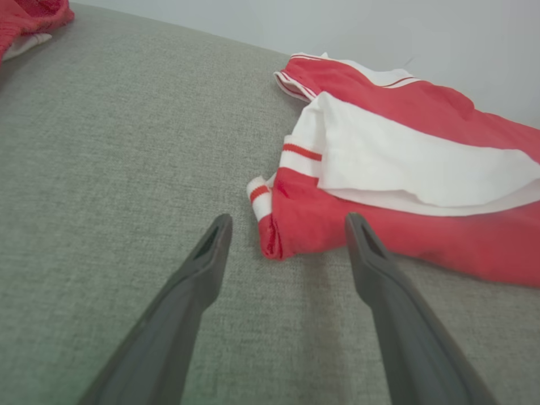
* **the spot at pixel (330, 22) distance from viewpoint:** 45 cm
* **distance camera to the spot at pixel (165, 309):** 7 cm
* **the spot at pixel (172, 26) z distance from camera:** 30 cm
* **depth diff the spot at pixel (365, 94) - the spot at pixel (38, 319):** 14 cm
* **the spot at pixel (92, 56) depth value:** 21 cm
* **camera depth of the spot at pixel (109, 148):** 14 cm
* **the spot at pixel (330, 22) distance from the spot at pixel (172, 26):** 28 cm
